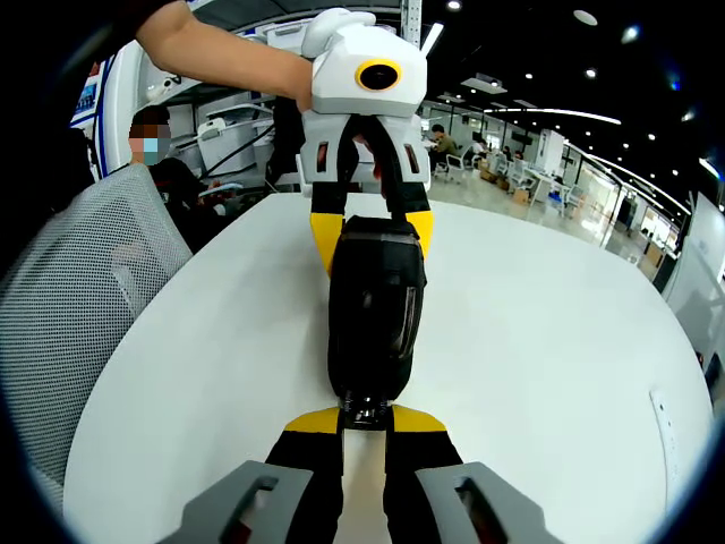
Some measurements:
The distance between the lens and point (259,343) is 16 centimeters.
distance from the case @ (376,312) to the small blade hook @ (363,411) is roughly 6 centimeters
Point (478,373) and the case @ (376,312) differ in depth, and the closer of them is the case @ (376,312).
